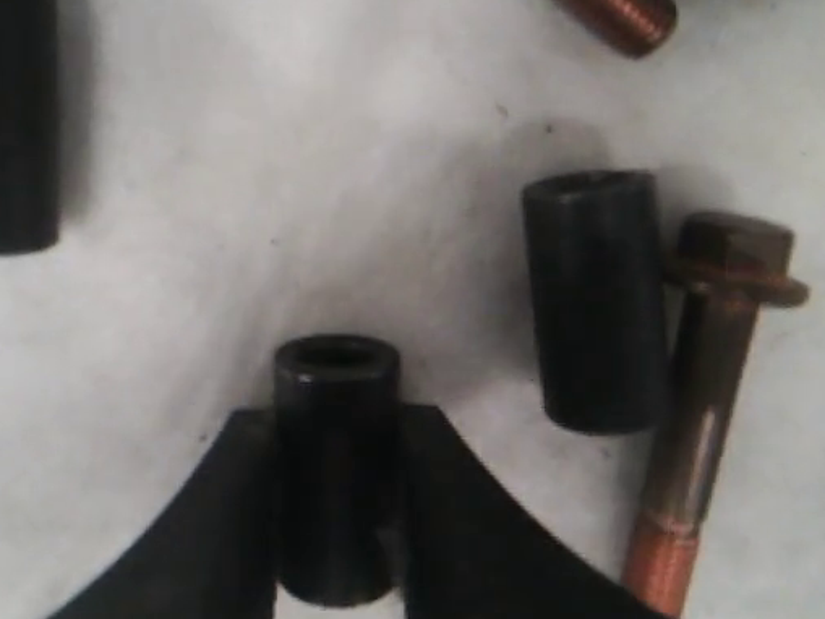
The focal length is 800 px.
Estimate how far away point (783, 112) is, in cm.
12.2
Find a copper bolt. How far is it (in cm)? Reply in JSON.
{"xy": [707, 405], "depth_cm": 11.5}
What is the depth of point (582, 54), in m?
0.117
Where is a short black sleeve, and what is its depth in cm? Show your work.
Pixel: (339, 490)
Opposite edges: (337, 334), (337, 606)
Span in pixels = 606 - 334 = 272 px
Physical span: about 3.7 cm
Depth = focal length * physical span / span in pixels = 800 * 3.7 / 272 = 10.9 cm
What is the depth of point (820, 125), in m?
0.123
